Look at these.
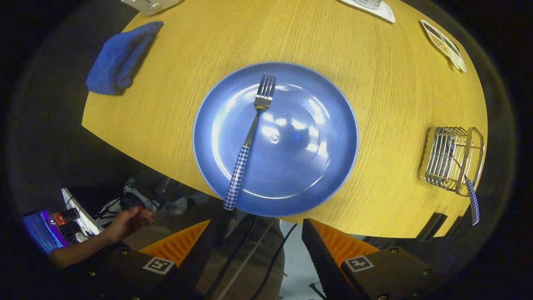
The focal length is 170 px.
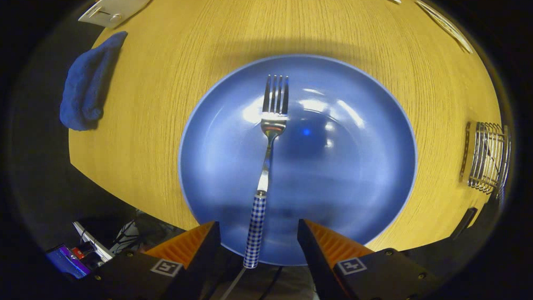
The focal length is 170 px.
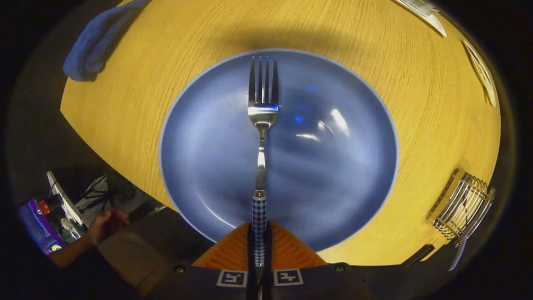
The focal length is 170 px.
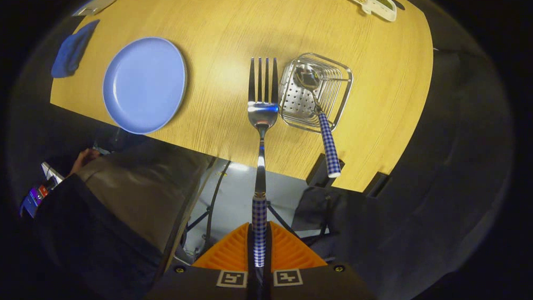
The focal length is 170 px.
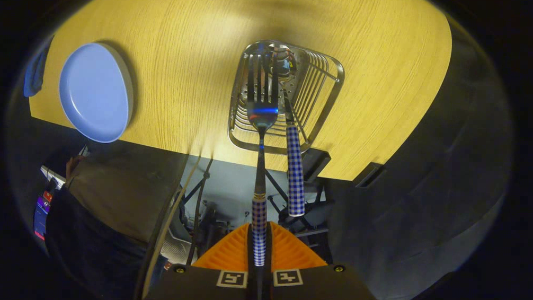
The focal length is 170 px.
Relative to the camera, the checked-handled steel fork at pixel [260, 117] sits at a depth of 14.8 cm.
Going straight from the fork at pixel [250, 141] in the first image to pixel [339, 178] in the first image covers 11.9 cm.
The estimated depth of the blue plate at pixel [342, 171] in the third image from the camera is 14.5 cm.
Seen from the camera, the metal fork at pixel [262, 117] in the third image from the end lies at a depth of 13.7 cm.
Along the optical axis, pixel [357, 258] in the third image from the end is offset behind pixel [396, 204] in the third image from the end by 2.8 cm.
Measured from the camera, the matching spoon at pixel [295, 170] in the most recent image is 13.3 cm away.
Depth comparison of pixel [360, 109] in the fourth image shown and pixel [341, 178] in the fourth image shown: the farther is pixel [341, 178] in the fourth image shown.
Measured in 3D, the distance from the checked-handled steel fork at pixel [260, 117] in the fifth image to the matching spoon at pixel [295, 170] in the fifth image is 5.9 cm.
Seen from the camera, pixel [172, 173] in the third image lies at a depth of 15.2 cm.
